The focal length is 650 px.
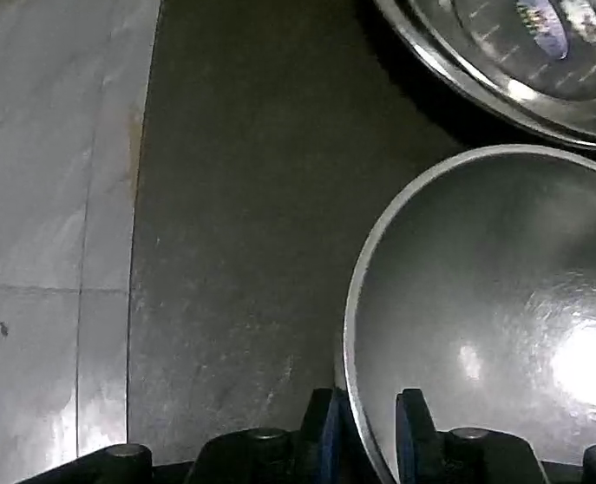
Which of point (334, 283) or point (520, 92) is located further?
point (520, 92)

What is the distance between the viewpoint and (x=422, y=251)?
0.169 metres

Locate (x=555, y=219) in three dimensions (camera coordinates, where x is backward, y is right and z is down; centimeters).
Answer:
(-18.3, 7.6, -0.7)

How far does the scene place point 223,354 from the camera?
0.650 feet

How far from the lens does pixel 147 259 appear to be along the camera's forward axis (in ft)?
0.670

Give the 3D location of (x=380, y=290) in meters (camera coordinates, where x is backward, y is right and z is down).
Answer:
(-0.161, 0.020, 0.012)

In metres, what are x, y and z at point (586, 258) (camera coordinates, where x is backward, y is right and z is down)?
(-0.183, 0.087, 0.005)

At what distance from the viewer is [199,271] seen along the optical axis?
0.206m

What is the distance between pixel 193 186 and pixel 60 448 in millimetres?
748

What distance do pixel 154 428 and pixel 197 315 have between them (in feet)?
0.125

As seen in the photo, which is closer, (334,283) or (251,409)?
(251,409)

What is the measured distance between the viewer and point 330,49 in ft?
0.818

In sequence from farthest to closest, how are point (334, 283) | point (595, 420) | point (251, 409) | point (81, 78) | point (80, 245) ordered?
point (81, 78)
point (80, 245)
point (334, 283)
point (251, 409)
point (595, 420)

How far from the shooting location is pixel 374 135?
23.9cm

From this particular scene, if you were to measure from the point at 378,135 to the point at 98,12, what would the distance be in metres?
1.024

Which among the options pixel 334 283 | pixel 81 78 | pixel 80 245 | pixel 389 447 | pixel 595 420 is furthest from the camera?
pixel 81 78

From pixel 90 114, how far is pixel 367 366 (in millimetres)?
970

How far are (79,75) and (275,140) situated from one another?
36.69 inches

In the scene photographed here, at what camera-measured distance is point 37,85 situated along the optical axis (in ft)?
3.357

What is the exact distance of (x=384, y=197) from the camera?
23.0cm

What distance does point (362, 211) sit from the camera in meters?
0.226

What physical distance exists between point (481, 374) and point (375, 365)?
0.035m

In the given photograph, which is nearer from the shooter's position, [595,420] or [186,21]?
[595,420]
